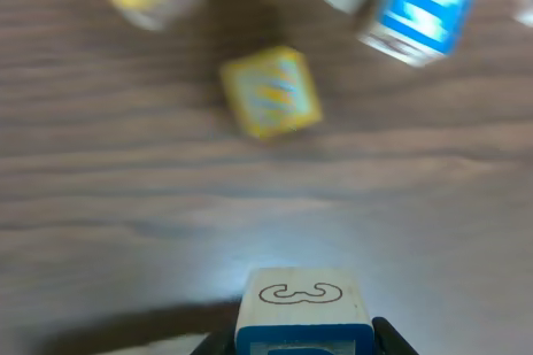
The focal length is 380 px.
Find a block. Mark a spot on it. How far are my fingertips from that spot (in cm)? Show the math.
Where the fingertips would meet: at (295, 339), depth ≈ 9.5 cm
Block: at (304, 328), depth ≈ 7.8 cm
Ahead = object depth - fingertip depth = 7.8 - 9.5 = -1.7 cm
Right of the fingertips ≈ 0.2 cm
Down from the fingertips ≈ -0.8 cm
Straight-line distance = √(ahead² + right² + down²) = √((-1.7)² + 0.2² + (-0.8)²) = 1.9 cm
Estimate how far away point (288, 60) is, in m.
0.151
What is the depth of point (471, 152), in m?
0.200
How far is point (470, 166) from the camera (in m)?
0.202
